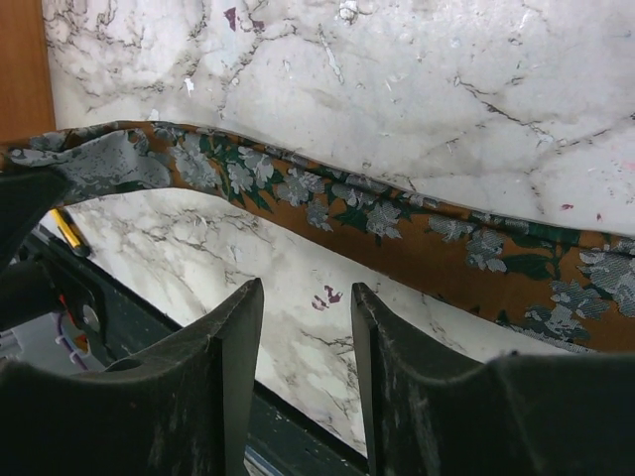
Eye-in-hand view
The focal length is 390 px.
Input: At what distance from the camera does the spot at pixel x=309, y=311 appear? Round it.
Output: 21 cm
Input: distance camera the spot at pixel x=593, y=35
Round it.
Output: 10 cm
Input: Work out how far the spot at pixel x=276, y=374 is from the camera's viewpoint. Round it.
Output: 24 cm
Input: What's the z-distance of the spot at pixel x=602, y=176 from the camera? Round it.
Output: 11 cm
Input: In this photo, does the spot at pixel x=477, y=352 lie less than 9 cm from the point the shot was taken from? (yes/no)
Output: No
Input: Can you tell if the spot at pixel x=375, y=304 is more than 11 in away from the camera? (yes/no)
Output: No
